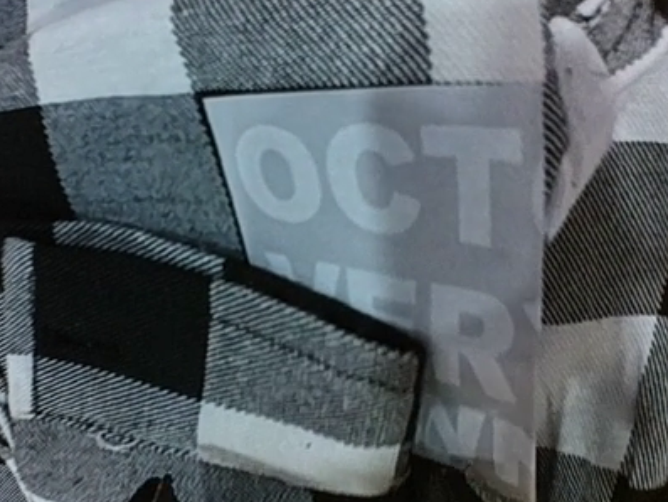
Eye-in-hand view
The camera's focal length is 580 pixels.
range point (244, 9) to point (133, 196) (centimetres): 4
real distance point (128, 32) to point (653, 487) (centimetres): 15
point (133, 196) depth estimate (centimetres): 10
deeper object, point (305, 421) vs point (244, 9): point (305, 421)
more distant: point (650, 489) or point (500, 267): point (650, 489)
